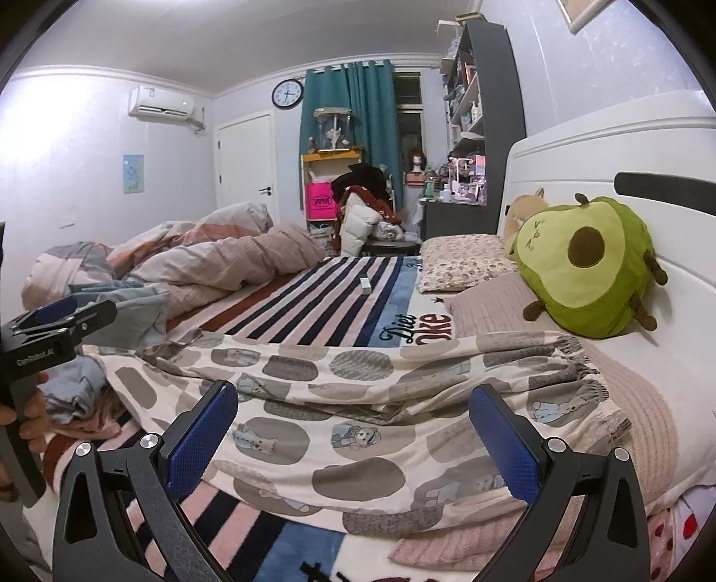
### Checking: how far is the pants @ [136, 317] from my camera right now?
I'd say 21.4 inches.

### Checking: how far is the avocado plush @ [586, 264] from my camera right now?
I'd say 14.2 inches.

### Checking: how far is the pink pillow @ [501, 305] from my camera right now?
I'd say 20.7 inches.

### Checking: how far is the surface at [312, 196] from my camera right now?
I'd say 109.2 inches.

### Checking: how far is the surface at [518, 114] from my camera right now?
I'd say 40.4 inches.

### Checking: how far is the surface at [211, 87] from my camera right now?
I'd say 95.0 inches.

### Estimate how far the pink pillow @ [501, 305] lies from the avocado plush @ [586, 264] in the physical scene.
approx 8.3 inches

